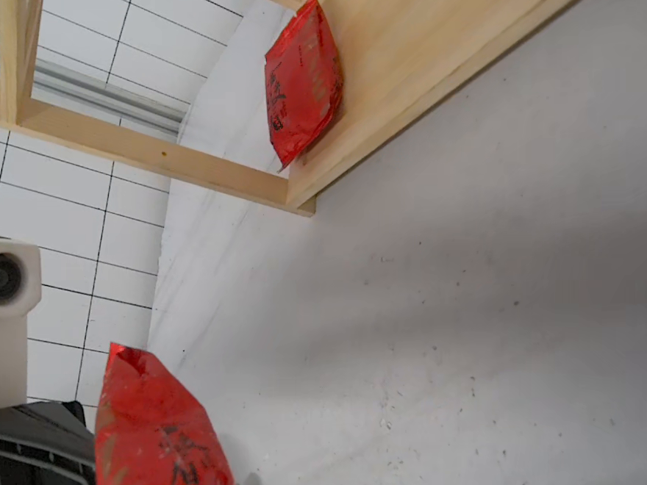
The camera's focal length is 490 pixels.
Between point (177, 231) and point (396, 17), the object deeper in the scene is point (177, 231).
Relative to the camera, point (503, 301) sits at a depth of 222 mm.
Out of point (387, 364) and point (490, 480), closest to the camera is point (490, 480).
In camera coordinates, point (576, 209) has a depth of 210 mm.
